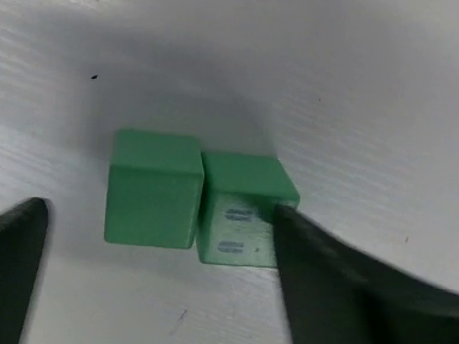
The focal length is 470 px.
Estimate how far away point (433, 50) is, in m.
0.162
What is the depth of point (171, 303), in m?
0.204
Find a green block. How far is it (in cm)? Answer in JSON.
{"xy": [157, 167], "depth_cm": 14.4}
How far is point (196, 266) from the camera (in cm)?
19.7
